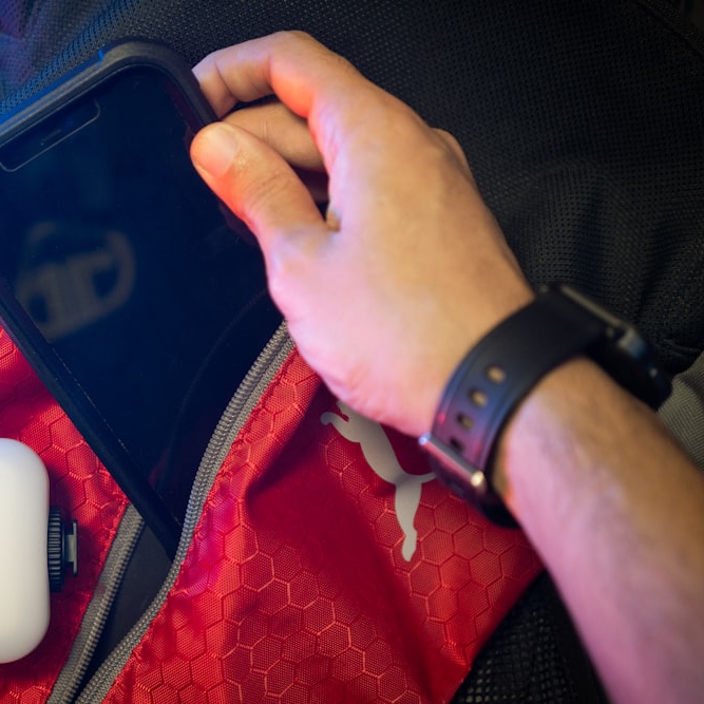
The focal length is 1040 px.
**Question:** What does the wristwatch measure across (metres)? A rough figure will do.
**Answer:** 0.04 m

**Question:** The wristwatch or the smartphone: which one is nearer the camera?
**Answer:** The wristwatch

